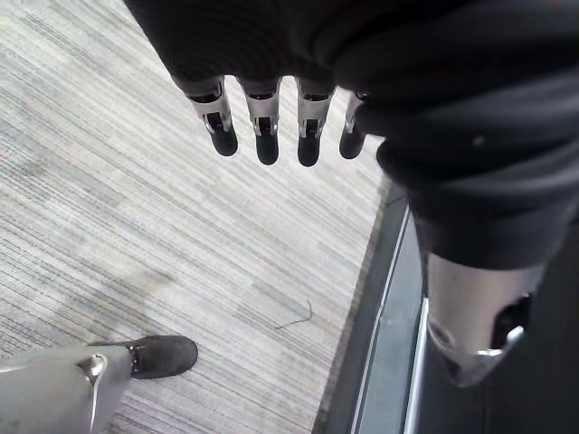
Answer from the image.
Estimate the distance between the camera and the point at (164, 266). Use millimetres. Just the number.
469

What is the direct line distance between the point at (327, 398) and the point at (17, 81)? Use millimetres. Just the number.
777

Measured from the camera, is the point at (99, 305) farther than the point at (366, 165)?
nope

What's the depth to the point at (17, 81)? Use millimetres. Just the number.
474

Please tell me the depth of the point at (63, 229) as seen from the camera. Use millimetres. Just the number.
432

